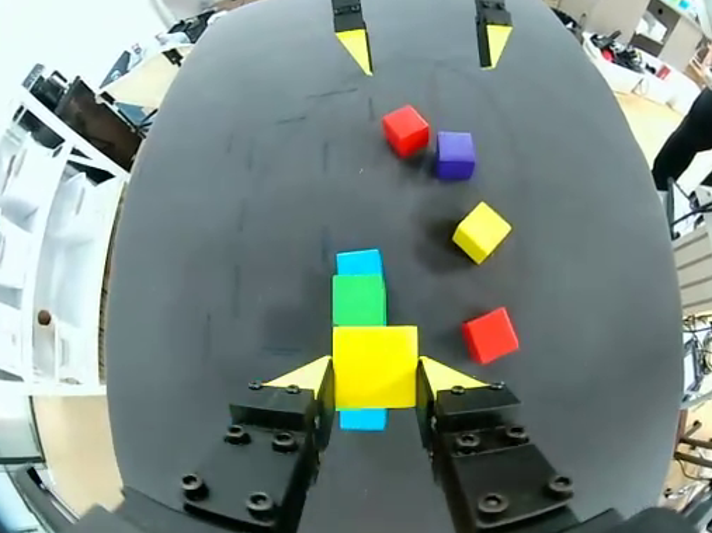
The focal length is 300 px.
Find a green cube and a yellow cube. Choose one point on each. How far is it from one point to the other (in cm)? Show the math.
Green cube: at (358, 295), depth ~ 17.2 cm
Yellow cube: at (480, 229), depth ~ 20.6 cm
Difference in the image plane ~ 9.6 cm
Depth difference = 20.6 - 17.2 = 3.4 cm
Total distance = sqrt(difference in the image plane**2 + depth difference**2) = sqrt(9.6**2 + 3.4**2) = 10.2 cm
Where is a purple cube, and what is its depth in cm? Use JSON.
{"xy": [455, 157], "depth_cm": 22.5}
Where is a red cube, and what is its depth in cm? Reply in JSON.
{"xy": [490, 337], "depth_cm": 18.4}
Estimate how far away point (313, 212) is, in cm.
25.7
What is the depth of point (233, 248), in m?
0.256
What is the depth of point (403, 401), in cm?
10.1
